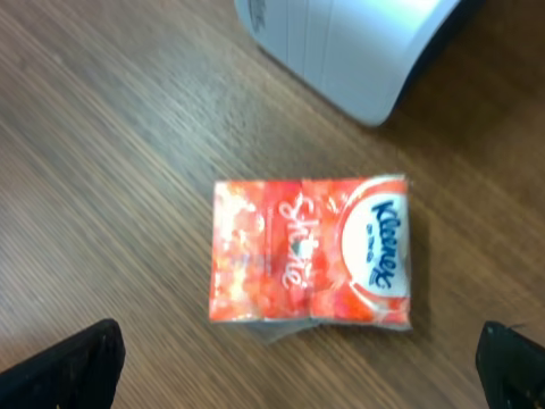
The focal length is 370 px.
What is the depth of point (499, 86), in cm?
16.5
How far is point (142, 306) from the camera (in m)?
0.165
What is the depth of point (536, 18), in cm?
17.0
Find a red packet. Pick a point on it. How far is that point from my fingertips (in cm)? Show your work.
Where the fingertips would meet: at (300, 339), depth: about 9.5 cm
Red packet: at (312, 236), depth: about 13.0 cm
Forward = object depth - fingertip depth = 13.0 - 9.5 = 3.5 cm
Right of the fingertips: about 0.4 cm
Down from the fingertips: about -2.3 cm
Straight-line distance = sqrt(forward^2 + right^2 + down^2) = sqrt(3.5^2 + 0.4^2 + (-2.3)^2) = 4.2 cm
